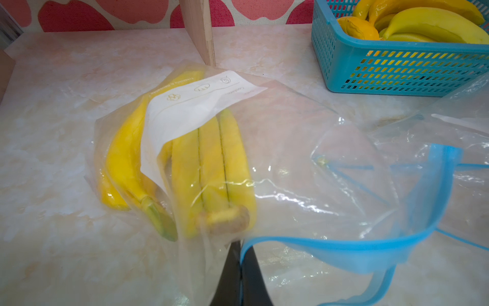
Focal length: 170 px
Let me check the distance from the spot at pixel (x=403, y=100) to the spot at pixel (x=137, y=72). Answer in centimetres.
52.9
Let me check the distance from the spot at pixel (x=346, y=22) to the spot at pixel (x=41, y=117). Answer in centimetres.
55.9
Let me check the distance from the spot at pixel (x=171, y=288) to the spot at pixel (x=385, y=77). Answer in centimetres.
41.4
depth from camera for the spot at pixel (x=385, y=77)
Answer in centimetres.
28.6
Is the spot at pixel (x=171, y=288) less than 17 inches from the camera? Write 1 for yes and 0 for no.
1
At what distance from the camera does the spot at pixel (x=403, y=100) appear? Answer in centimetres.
32.5
